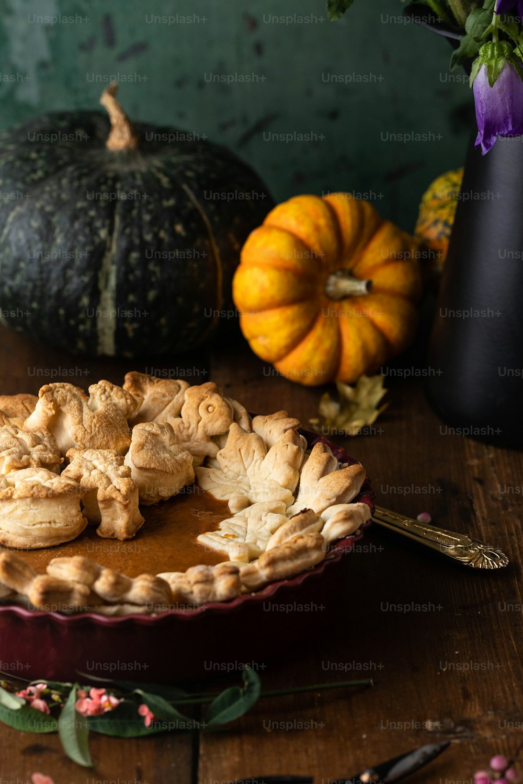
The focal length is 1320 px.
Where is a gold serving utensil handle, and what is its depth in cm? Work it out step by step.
Position in the image: (443, 541)
Edge pixels: (374, 514), (507, 564)
Size in the image = √((507 − 374)² + (564 − 514)²) = 142 px
Real size ≈ 6.4 cm
Depth = focal length × real size ÷ size in the image = 1320 × 6.4 ÷ 142 = 59.5 cm
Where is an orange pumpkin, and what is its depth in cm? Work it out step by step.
Position in the image: (327, 288)
Edge pixels: (325, 196), (330, 379)
Size in the image = √((330 − 325)² + (379 − 196)²) = 183 px
Real size ≈ 10.1 cm
Depth = focal length × real size ÷ size in the image = 1320 × 10.1 ÷ 183 = 72.9 cm
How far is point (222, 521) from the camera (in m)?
0.55
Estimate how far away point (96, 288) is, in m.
0.73
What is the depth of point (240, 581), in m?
0.50
